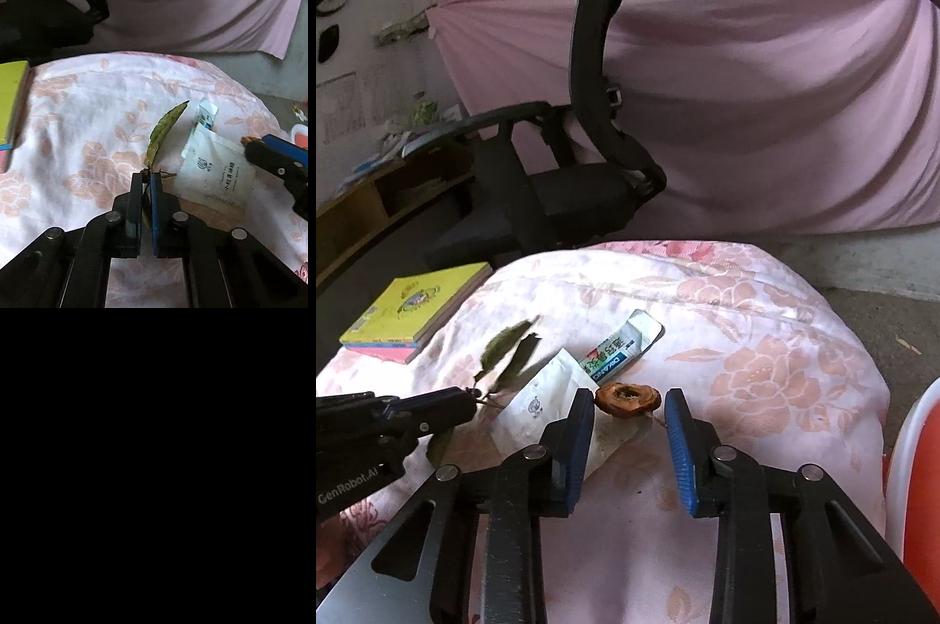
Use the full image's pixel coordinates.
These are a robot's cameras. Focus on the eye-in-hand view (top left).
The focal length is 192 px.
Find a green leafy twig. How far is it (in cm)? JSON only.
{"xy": [164, 128], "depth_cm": 13.2}
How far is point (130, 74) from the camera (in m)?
0.193
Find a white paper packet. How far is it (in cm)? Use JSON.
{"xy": [217, 168], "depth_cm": 14.1}
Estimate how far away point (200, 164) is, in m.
0.141
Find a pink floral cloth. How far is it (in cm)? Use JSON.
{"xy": [86, 119], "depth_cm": 15.2}
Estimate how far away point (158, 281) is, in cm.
8.5
